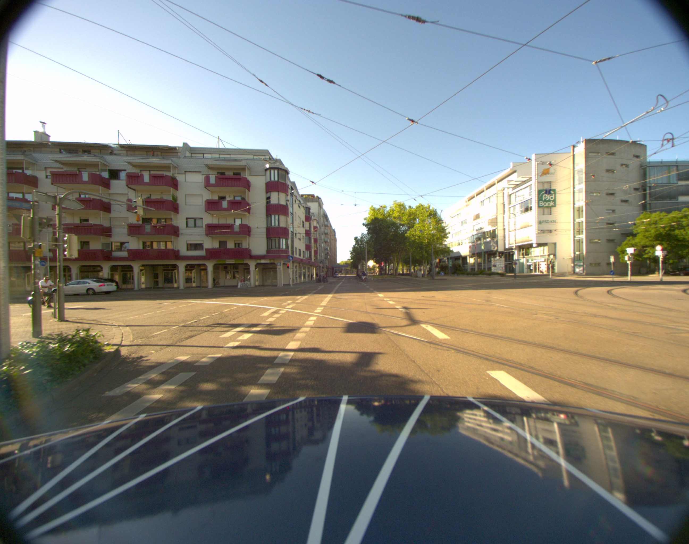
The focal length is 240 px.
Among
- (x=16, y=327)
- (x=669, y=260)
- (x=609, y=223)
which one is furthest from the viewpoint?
(x=609, y=223)

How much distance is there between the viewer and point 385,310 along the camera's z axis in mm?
11104

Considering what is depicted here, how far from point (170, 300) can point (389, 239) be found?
56118mm

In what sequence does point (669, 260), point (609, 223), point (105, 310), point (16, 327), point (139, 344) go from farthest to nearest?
point (609, 223) > point (669, 260) > point (105, 310) > point (16, 327) > point (139, 344)

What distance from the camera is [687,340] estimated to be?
225 inches

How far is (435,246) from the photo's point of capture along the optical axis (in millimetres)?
48893

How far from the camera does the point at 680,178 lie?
45383 millimetres

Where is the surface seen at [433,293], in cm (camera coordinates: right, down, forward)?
(665, 145, 1831)

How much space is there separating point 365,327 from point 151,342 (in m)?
6.02

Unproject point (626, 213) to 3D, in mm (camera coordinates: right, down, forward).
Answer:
(52825, -11477, 45593)

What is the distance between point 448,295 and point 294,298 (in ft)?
34.8

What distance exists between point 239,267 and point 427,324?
3067cm

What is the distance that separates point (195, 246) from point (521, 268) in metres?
67.4

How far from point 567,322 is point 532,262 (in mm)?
58572

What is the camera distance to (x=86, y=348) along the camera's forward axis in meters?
4.27

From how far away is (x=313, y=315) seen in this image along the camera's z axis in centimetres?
942

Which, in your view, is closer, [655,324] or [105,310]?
[655,324]

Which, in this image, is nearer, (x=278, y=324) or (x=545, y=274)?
(x=278, y=324)

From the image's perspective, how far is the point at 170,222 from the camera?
108ft

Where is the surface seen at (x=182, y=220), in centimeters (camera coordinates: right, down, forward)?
(-1940, -640, 2874)

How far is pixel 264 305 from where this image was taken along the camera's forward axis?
41.3ft

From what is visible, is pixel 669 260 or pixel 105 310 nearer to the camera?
pixel 105 310

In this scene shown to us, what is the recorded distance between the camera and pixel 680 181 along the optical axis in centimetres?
4538
